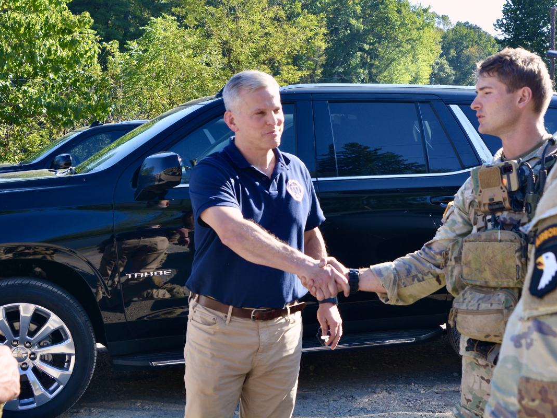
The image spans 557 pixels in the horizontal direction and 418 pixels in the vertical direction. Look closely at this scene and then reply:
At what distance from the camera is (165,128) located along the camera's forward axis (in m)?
3.52

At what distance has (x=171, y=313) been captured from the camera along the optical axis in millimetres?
3350

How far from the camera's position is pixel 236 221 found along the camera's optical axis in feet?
6.86

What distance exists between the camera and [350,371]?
4204 mm

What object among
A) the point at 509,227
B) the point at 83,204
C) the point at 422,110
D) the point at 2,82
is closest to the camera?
the point at 509,227

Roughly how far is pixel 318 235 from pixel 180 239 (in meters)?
1.02

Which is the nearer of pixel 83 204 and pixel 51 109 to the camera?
pixel 83 204

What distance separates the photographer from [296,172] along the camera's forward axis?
2.44m

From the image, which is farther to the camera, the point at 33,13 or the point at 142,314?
the point at 33,13

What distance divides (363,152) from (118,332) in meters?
1.96

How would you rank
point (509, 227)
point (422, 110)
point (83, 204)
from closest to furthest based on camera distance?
point (509, 227)
point (83, 204)
point (422, 110)

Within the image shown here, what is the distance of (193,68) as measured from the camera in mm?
17602

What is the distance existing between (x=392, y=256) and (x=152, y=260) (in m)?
1.54

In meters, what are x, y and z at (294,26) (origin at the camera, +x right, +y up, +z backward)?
(0.79, 9.15, -27.70)

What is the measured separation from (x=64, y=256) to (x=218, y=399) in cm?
151

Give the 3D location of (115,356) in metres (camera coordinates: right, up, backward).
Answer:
(-1.00, -0.90, -3.35)

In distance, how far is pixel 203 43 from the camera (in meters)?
22.2

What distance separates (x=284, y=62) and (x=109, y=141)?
20906 millimetres

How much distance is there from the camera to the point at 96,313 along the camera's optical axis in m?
3.37

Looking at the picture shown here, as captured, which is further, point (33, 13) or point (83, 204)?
point (33, 13)

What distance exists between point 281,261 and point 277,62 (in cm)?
2520

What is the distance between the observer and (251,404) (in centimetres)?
233

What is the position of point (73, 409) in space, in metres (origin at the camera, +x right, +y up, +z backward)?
(-1.32, -1.29, -3.53)
